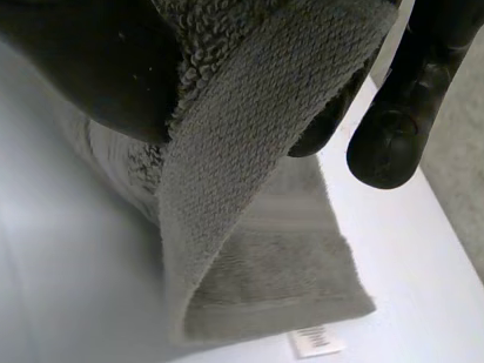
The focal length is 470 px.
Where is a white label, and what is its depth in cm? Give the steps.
Pixel: (315, 341)
Opposite edges: (314, 326), (320, 355)
Apparent span = √((320 - 314)² + (355 - 326)²) = 30 px
True span ≈ 2.1 cm
Distance = focal length · true span / apparent span = 470 · 2.1 / 30 = 32.9 cm
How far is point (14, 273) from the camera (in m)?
0.21
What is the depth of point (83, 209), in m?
0.26
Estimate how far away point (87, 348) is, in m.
0.22
